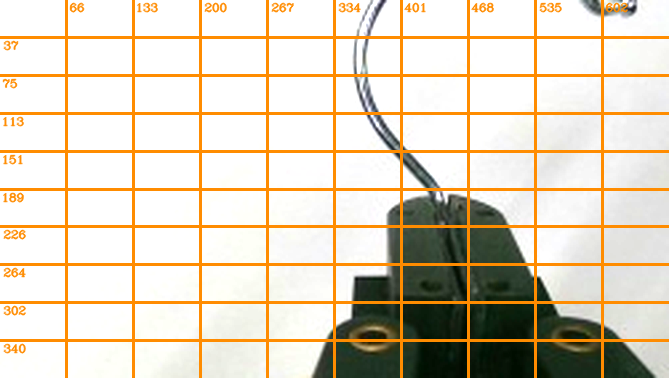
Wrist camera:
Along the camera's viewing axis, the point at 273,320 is 0.19 meters out.
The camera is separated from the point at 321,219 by 0.21 meters.
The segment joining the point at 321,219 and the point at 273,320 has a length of 0.04 meters.
